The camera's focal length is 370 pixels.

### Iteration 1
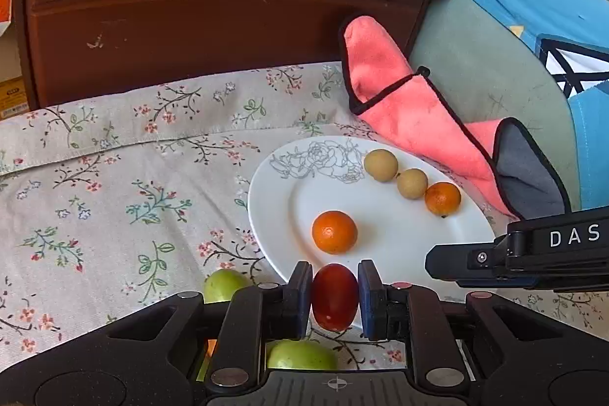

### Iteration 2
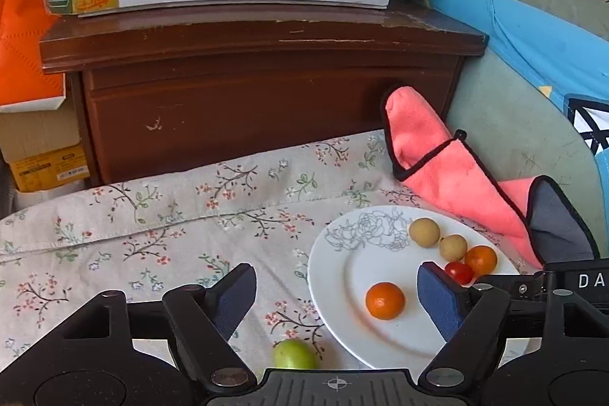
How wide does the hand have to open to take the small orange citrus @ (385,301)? about 3 cm
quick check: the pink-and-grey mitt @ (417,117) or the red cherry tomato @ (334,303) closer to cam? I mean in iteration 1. the red cherry tomato
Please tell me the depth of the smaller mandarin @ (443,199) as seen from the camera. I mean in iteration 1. about 30 cm
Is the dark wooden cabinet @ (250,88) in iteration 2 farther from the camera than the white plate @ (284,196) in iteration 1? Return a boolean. true
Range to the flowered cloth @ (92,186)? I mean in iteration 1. about 23 cm
